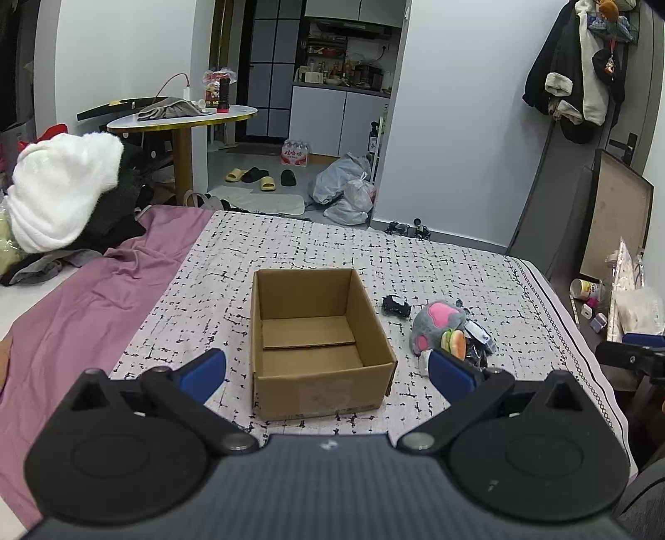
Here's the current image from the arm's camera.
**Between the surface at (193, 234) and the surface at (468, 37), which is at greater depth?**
the surface at (468, 37)

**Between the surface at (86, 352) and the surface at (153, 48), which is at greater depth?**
the surface at (153, 48)

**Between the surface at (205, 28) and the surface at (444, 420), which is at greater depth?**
the surface at (205, 28)

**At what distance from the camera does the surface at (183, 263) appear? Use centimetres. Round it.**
62 cm

